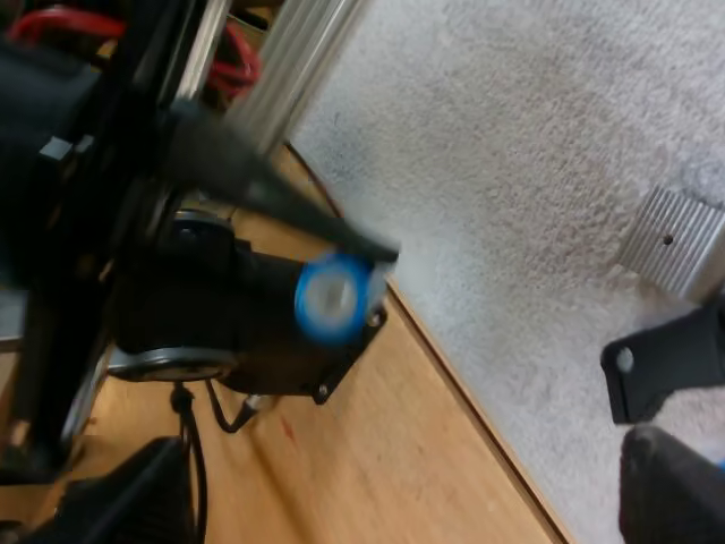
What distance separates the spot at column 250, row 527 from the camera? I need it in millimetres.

The spot at column 250, row 527 sits about 546 millimetres away.

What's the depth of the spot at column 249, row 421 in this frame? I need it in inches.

Looks like 22.4 inches.

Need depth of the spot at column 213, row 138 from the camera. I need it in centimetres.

I'd estimate 18.8 centimetres.

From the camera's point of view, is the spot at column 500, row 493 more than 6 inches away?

yes

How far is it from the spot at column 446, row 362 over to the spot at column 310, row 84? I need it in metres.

Around 0.273 metres.

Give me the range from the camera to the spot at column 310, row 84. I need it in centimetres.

It's roughly 56.8 centimetres from the lens.

